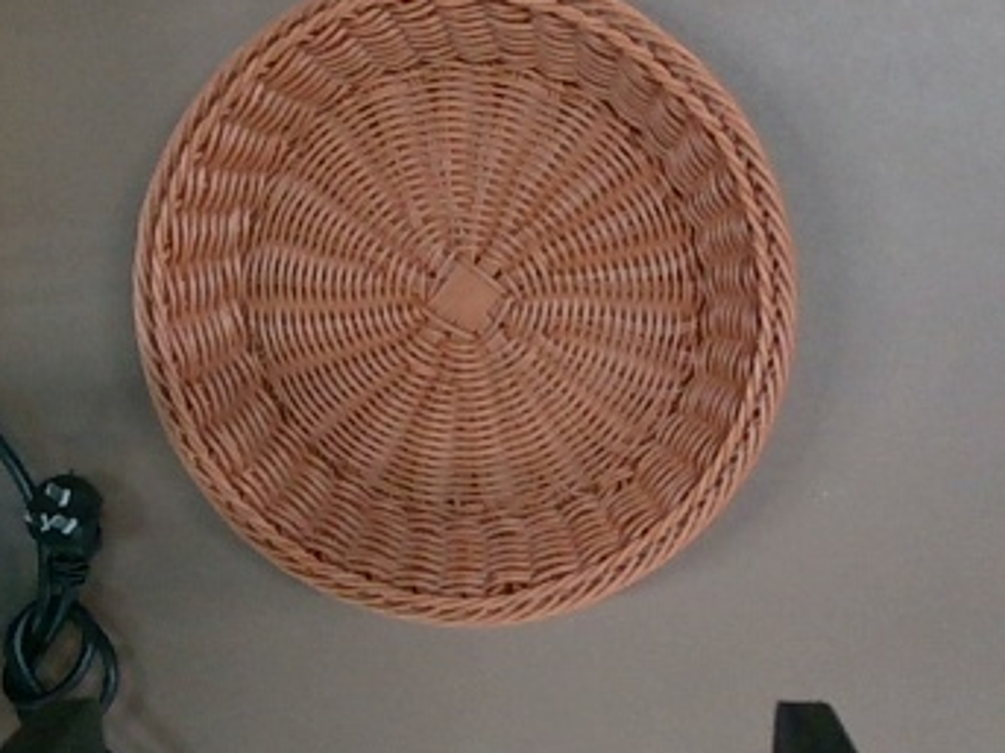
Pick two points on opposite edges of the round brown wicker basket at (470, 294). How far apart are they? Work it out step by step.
True span ≈ 29.0 cm
Edges: (136, 292), (792, 292)
Span in pixels = 792 - 136 = 656 px
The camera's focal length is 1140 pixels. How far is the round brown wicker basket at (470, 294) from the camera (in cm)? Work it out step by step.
Distance = focal length × true span / span in pixels = 1140 × 29.0 / 656 = 50.4 cm
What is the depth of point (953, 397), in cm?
54.6
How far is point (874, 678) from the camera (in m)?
0.57
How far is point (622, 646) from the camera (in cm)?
57.7
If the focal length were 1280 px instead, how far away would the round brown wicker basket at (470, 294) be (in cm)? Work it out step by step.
Distance = focal length × true span / span in pixels = 1280 × 29.0 / 656 = 56.6 cm
